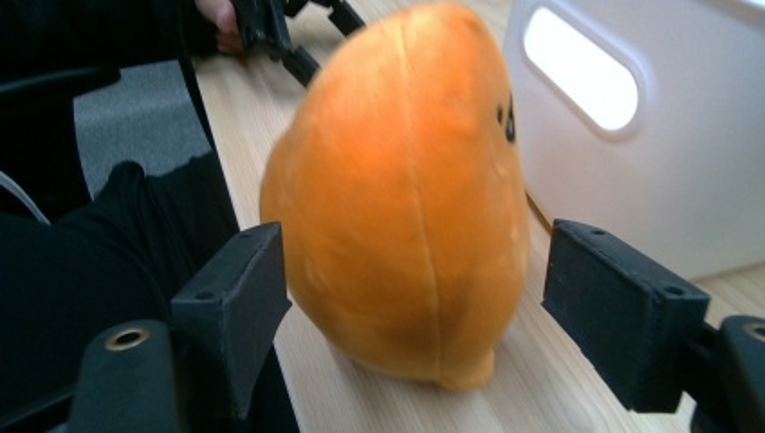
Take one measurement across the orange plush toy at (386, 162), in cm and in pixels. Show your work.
Physical size ~ 12.2 cm
Edges: (368, 28), (417, 380)
Size in the image = sqrt((417 - 368)**2 + (380 - 28)**2) = 355 px
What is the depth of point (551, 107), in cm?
21.2
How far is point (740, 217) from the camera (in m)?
0.175
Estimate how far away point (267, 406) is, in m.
0.182
